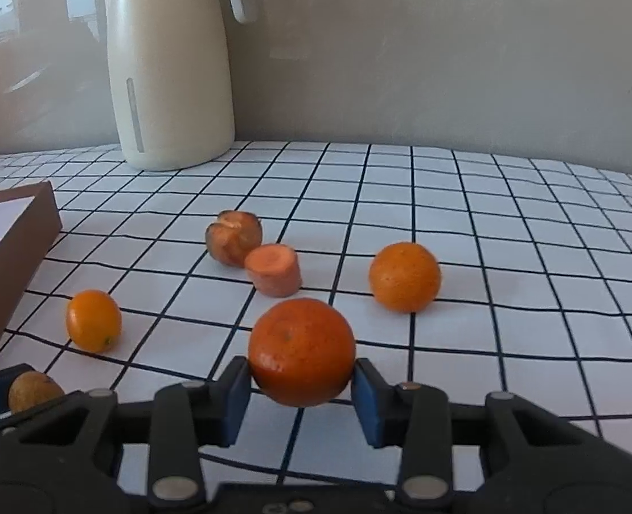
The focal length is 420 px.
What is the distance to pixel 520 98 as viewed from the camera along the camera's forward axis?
0.42m

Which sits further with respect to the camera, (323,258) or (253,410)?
(323,258)

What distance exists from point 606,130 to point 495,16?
0.19m

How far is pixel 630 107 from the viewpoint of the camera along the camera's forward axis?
38.8 cm

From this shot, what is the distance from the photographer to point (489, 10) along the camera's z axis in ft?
1.24

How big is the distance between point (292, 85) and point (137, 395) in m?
0.40

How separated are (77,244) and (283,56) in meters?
0.31

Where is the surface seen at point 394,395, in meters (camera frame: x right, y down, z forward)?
(0.020, 0.035, 0.102)

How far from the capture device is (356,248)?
29.0 cm

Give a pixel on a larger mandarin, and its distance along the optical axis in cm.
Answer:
[301,351], 13.2 cm

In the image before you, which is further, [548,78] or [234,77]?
[234,77]

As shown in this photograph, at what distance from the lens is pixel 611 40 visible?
1.166 feet

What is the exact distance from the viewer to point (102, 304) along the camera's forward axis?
202mm

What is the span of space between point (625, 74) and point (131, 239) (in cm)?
55.5

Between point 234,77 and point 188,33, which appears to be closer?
point 188,33

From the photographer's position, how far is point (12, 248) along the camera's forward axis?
0.787 ft

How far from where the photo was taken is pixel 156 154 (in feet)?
1.34

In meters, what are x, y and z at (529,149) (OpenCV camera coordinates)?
(0.256, -0.129, 0.452)
